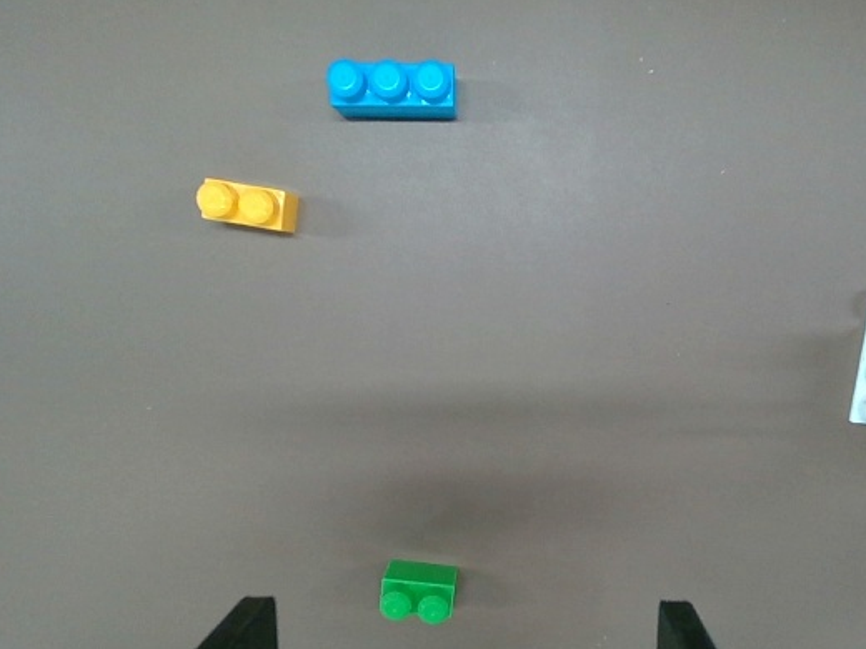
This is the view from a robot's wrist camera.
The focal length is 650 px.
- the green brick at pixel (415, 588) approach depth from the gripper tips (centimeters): 38.2
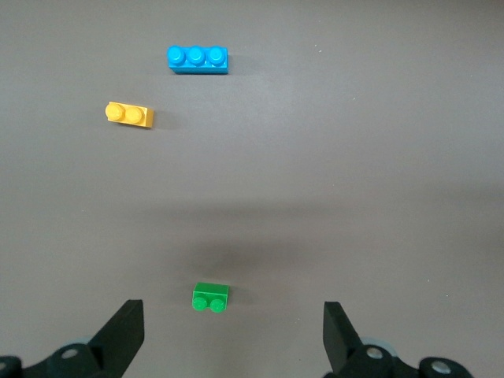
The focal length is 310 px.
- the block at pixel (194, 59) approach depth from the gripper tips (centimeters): 32.9
